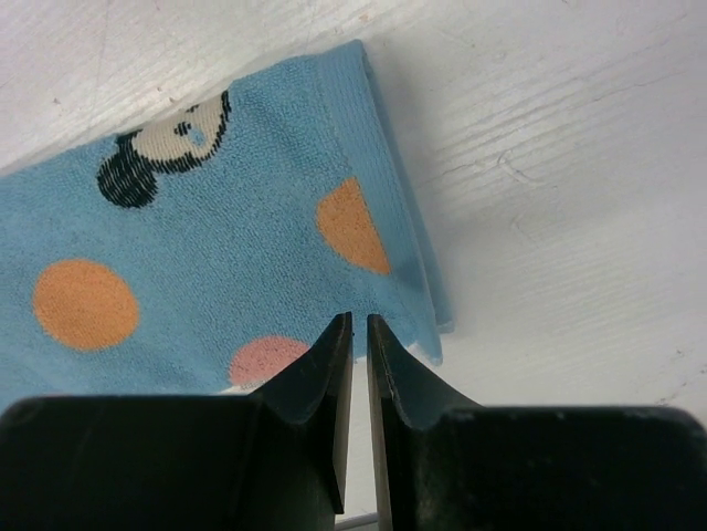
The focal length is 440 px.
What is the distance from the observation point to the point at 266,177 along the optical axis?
15.9cm

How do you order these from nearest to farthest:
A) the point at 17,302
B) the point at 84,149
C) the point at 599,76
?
the point at 599,76
the point at 84,149
the point at 17,302

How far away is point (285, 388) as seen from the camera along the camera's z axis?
0.083 m

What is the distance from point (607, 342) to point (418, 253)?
0.310ft

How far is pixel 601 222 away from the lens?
6.36 inches

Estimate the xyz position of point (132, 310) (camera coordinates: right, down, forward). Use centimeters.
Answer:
(-10.2, 1.7, 19.1)

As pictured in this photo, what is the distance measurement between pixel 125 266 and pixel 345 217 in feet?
0.317

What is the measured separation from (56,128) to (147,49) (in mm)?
50

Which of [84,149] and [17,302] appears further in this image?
[17,302]

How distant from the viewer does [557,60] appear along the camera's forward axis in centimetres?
13.7

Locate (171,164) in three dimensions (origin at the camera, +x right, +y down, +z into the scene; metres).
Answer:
(-0.070, -0.040, 0.159)

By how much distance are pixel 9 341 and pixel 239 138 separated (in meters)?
0.158

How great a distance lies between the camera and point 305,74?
14.4cm

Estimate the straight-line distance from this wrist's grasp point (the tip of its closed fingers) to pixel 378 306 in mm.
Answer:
34

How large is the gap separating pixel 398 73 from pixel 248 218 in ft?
0.247

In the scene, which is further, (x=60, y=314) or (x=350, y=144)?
(x=60, y=314)

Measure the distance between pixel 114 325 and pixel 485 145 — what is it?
0.576 feet

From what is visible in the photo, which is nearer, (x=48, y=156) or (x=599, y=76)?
(x=599, y=76)

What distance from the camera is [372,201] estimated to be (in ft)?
0.521

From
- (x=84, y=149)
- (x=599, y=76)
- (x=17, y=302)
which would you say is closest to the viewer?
(x=599, y=76)

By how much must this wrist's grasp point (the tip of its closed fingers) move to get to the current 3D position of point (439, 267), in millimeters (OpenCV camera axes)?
(32, -20, 27)

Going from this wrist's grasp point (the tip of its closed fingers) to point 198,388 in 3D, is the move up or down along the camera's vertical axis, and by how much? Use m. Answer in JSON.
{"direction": "down", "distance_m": 0.039}

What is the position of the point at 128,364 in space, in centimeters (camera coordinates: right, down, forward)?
(-11.1, 4.4, 20.5)

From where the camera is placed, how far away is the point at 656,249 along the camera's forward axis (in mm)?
165

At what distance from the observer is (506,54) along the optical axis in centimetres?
13.8

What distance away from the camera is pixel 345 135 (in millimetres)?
150

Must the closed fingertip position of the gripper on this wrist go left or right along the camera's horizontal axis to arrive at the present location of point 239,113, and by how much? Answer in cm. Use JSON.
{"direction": "left", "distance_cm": 4.1}
